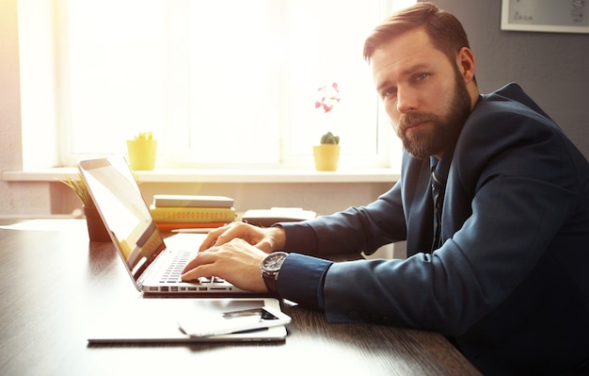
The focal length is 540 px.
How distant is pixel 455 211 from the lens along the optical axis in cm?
105

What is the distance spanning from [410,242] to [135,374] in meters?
0.88

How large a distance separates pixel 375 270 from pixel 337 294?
8 centimetres

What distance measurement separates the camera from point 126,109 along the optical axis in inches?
109

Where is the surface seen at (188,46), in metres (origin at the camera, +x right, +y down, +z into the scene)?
(-0.53, -0.71, 2.73)

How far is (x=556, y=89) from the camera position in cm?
252

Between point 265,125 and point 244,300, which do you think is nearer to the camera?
point 244,300

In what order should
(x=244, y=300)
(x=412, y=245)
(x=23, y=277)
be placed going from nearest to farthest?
1. (x=244, y=300)
2. (x=23, y=277)
3. (x=412, y=245)

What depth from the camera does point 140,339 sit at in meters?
0.72

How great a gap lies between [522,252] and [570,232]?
23 cm

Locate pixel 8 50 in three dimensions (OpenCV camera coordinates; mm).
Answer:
(-1273, -612, 2422)

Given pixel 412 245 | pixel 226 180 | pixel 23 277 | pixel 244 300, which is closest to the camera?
pixel 244 300

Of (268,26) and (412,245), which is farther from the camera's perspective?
(268,26)

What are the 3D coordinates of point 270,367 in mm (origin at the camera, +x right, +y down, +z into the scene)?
(-29, 213, 648)

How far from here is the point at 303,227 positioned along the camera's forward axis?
1.38 meters

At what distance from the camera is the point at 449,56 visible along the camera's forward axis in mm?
1286

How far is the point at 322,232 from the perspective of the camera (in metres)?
1.37

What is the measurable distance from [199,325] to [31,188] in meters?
2.06

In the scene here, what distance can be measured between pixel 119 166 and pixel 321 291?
0.75 metres

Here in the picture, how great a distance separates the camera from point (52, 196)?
2.51 meters

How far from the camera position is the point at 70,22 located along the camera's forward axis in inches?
108

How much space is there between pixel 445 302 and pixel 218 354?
0.35 m

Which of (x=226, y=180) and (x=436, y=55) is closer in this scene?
(x=436, y=55)
